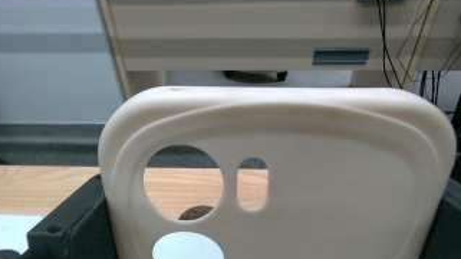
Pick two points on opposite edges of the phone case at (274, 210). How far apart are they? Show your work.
Physical size: about 8.1 cm
Opposite edges: (109, 210), (435, 210)
Apparent size = 435 - 109 = 326 px
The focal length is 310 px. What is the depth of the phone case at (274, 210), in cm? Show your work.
Distance = focal length * physical size / apparent size = 310 * 8.1 / 326 = 7.7 cm
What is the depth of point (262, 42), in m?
1.222
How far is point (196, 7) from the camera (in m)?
1.151
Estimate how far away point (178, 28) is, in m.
1.204
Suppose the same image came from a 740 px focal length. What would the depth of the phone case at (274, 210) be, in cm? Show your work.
Distance = focal length * physical size / apparent size = 740 * 8.1 / 326 = 18.4 cm
